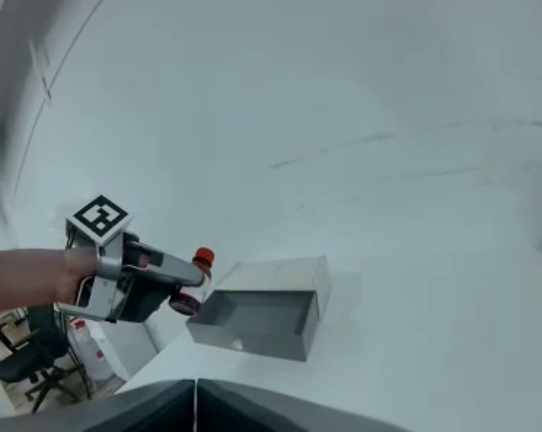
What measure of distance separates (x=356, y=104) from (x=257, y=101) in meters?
0.241

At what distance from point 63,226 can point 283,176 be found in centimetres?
105.9

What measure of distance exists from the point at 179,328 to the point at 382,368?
0.983 meters

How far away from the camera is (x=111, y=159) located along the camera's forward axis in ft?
2.687

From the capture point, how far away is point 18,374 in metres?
0.455

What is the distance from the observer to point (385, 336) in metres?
0.297

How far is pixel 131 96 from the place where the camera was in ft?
2.309

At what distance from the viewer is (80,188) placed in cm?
96.5

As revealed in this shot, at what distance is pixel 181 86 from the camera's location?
25.21 inches

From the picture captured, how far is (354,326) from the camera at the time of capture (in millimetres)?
332

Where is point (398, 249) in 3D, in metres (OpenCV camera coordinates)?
(0.323, 0.070, 0.556)

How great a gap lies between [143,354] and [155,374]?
3.416 ft

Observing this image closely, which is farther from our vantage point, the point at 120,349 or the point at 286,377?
the point at 120,349

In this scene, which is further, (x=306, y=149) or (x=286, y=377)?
(x=306, y=149)

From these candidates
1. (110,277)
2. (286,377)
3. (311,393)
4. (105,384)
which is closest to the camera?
(110,277)

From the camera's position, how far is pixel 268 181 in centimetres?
63.6

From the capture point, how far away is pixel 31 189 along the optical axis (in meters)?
1.266

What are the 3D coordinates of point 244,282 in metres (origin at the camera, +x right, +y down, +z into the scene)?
(-0.051, 0.136, 0.438)

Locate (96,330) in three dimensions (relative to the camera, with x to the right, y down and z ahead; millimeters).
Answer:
(-911, 595, 813)

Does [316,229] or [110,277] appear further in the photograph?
[316,229]

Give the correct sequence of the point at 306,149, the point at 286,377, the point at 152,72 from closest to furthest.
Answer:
the point at 286,377
the point at 306,149
the point at 152,72

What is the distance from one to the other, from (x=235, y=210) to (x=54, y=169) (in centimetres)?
134.9

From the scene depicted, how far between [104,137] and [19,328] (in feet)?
12.819
